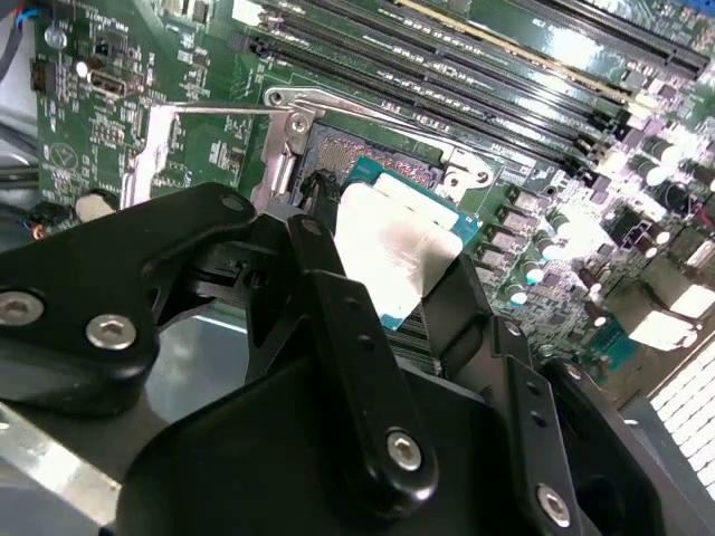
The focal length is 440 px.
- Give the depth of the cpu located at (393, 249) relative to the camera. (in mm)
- Somewhere near 148 millimeters.
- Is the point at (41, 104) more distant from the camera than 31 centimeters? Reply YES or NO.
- NO.
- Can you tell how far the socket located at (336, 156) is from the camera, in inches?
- Close to 7.5 inches.
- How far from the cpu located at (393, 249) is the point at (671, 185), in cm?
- They're about 13.5 centimeters apart.
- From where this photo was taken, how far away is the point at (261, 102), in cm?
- I'd estimate 18.3 centimeters.
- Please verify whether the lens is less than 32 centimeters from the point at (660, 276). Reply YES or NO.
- YES.
